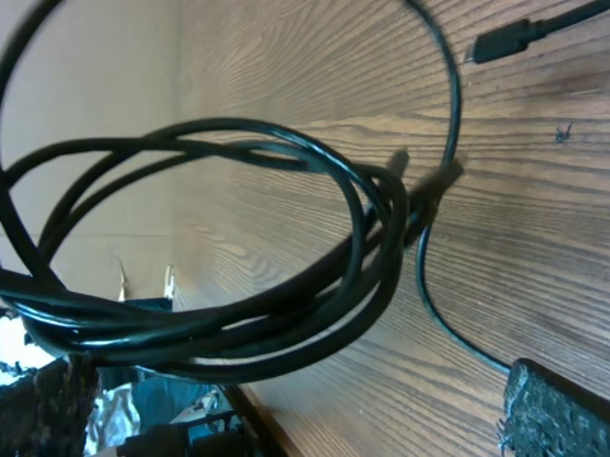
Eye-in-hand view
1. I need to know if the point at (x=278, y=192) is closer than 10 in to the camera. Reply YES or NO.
NO
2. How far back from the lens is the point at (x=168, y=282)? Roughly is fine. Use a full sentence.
The point at (x=168, y=282) lies at roughly 39 in from the camera.
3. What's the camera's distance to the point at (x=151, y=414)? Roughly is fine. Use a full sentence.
The point at (x=151, y=414) lies at roughly 56 in from the camera.
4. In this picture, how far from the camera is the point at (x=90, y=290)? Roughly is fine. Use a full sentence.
From where the picture was taken, the point at (x=90, y=290) is about 36 in away.
